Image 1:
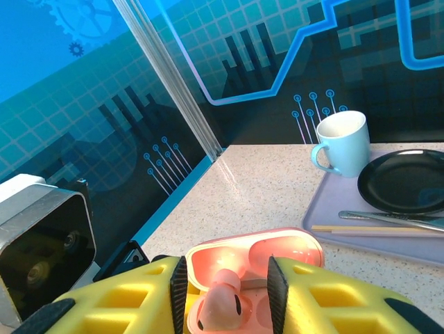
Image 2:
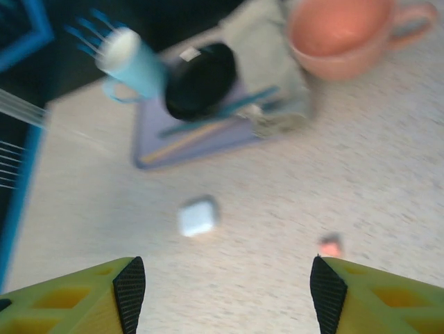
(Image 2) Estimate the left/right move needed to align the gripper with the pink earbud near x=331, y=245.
Right by 12 centimetres.
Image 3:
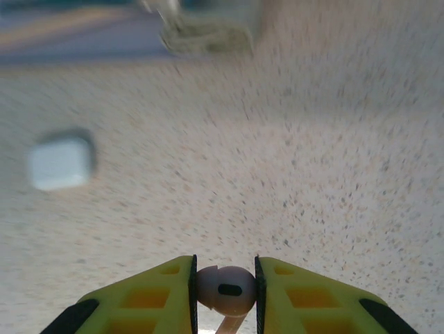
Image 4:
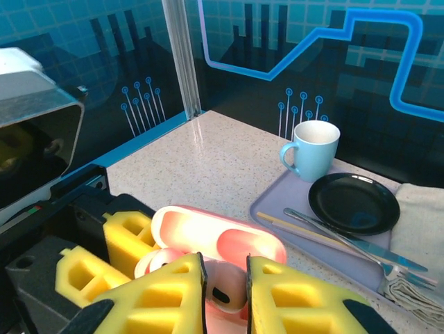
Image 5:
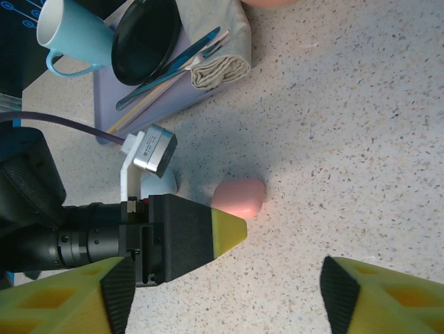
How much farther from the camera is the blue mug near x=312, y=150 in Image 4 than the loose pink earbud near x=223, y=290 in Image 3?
41 centimetres.
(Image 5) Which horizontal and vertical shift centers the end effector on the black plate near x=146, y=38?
Left by 12 centimetres; up by 7 centimetres.
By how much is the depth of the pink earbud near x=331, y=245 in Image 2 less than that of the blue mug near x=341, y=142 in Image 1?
15 centimetres.
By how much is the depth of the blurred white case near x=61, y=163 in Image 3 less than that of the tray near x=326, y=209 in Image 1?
24 centimetres.
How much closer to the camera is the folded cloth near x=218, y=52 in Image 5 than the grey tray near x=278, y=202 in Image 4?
23 centimetres.
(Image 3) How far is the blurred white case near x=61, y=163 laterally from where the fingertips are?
Left by 15 centimetres.
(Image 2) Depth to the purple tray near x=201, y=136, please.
About 43 centimetres.
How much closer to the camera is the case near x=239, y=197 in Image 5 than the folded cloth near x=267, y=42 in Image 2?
12 centimetres.
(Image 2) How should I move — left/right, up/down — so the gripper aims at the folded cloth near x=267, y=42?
Right by 6 centimetres; up by 6 centimetres.
